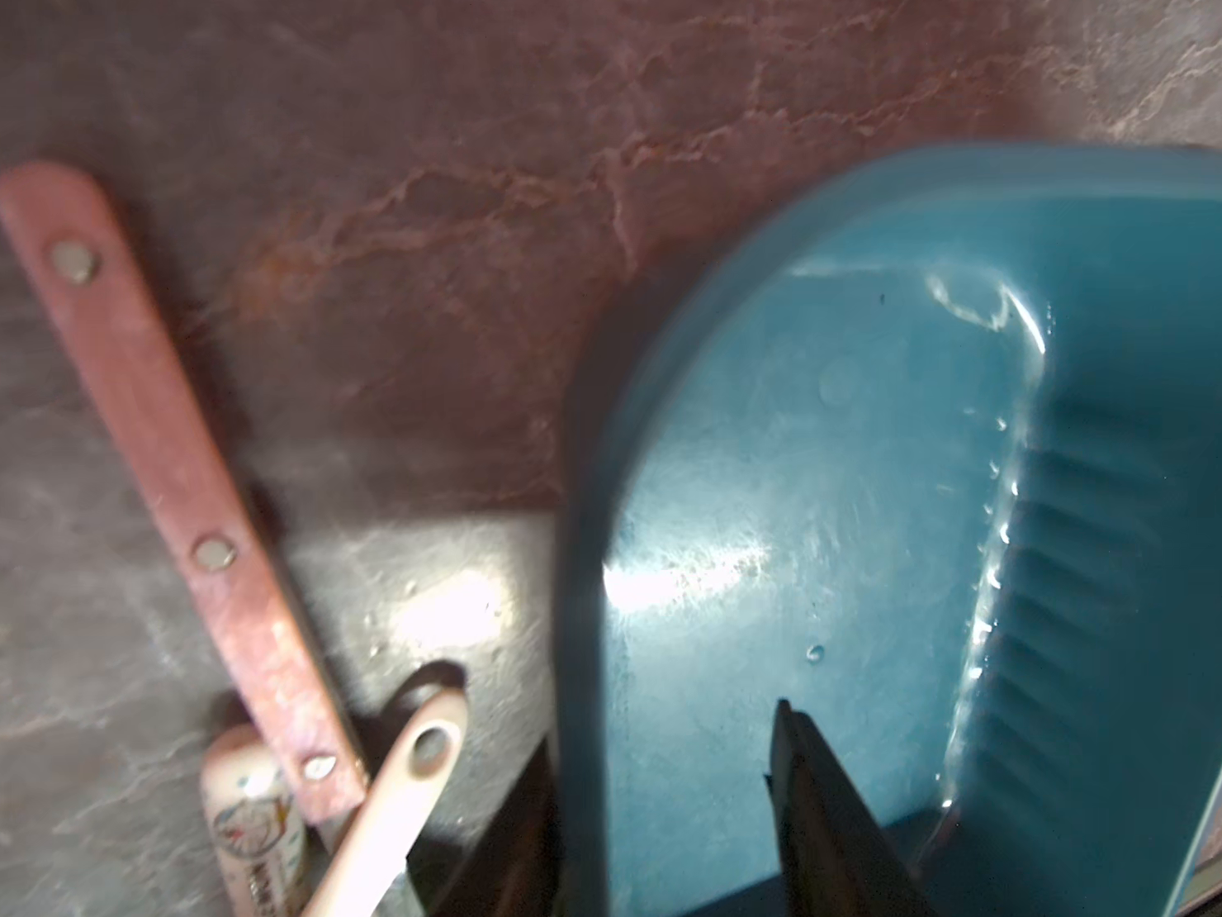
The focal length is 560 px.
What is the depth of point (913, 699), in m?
0.182
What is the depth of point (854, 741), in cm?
17.6
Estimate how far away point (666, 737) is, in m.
0.148
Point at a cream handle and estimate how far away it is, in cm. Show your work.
Pixel: (408, 784)
Edge pixels: (365, 801), (419, 830)
Span in pixels = sqrt((419 - 365)^2 + (830 - 801)^2) = 61 px
Physical span ≈ 1.3 cm
Distance from the camera = focal length * physical span / span in pixels = 560 * 1.3 / 61 = 11.9 cm
